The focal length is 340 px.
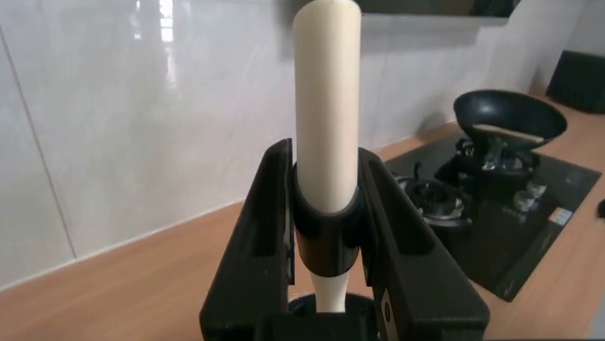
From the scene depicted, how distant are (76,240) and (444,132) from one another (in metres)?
1.050

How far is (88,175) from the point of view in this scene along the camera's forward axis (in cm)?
51.3

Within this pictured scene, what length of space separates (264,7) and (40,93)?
36.5cm

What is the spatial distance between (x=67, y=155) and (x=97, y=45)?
165 millimetres

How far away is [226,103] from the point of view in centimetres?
61.6

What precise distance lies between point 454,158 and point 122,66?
81.9 centimetres

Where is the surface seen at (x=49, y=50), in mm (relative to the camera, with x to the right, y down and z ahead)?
(-319, -151, 413)

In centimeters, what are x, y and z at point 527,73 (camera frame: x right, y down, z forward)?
(102.6, -44.4, 152.9)

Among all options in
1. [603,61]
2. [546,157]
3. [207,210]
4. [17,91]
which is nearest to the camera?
[17,91]

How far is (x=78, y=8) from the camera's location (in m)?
0.414

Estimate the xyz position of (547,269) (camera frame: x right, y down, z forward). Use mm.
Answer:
(429, 174, 587)

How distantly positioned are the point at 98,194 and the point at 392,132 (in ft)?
2.535

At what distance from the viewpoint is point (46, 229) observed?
50.2 cm

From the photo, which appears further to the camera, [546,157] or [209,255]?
[546,157]

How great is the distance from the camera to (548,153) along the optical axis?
3.268ft

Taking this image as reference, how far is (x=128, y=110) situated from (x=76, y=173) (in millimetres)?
124

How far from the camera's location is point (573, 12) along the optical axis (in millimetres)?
1591

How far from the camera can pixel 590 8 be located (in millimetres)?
1621

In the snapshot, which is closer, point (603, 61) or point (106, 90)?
point (106, 90)

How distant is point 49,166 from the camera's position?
18.61 inches

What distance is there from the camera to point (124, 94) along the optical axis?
19.42 inches

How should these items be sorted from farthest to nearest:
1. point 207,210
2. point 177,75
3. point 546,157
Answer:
point 546,157 > point 207,210 > point 177,75

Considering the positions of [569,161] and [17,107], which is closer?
[17,107]
